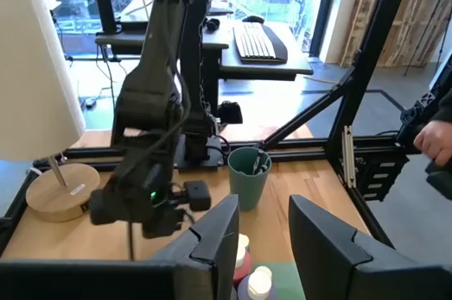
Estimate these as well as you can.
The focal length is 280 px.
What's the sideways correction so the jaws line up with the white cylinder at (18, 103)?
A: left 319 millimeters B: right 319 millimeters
A
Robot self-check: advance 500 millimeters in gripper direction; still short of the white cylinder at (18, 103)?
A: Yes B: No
B
